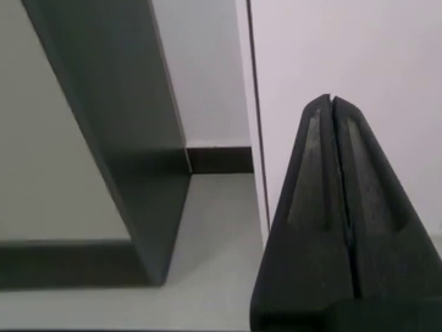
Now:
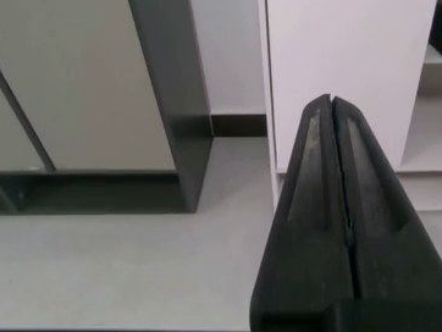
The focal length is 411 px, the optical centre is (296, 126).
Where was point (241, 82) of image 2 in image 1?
[223, 108]
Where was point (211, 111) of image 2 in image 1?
[187, 144]
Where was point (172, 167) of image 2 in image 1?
[125, 236]
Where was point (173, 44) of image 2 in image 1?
[121, 68]
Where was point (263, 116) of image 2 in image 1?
[248, 149]
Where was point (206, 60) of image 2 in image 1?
[177, 82]
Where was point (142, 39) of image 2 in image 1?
[57, 69]
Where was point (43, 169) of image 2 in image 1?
out of view
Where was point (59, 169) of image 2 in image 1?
out of view
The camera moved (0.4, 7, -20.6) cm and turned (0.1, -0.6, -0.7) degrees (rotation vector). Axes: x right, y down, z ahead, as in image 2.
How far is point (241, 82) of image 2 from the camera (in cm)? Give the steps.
Match in image 1: (223, 108)
Lens distortion: small
Without the rotation = (223, 108) rotated by (-0.1, 0.6, 0.7) degrees = (228, 108)
Shift in y = 108 − 82 = 26 px
Pixels from centre = 108 − 126 = -18 px
Depth = (focal length × move down − pixels from centre × move ahead) ÷ shift = (411 × 7 − (-18) × (-20.6)) ÷ 26 = (2877 − 370.8) ÷ 26 = 2506.2 ÷ 26 = 96.4 cm
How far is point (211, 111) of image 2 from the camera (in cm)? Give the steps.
Match in image 1: (187, 144)
Lens distortion: small
Without the rotation = (187, 144) rotated by (-0.1, 0.6, 0.7) degrees = (191, 143)
Shift in y = 143 − 111 = 32 px
Pixels from centre = 143 − 126 = 17 px
Depth = (focal length × move down − pixels from centre × move ahead) ÷ shift = (411 × 7 − 17 × (-20.6)) ÷ 32 = (2877 − (-350.2)) ÷ 32 = 3227.2 ÷ 32 = 100.8 cm
